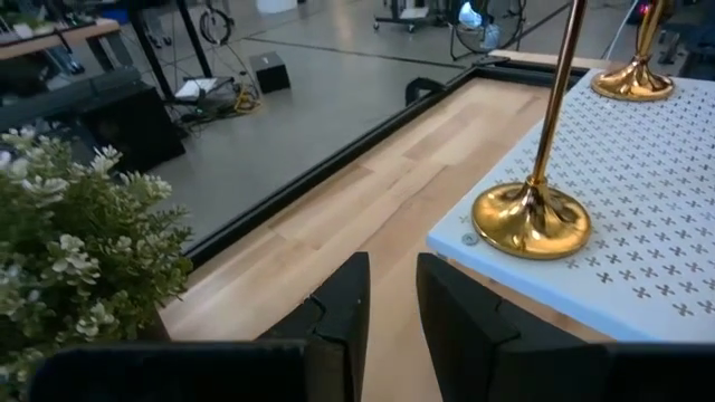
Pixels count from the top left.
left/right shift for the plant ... 17 cm to the left
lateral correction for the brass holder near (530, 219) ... right
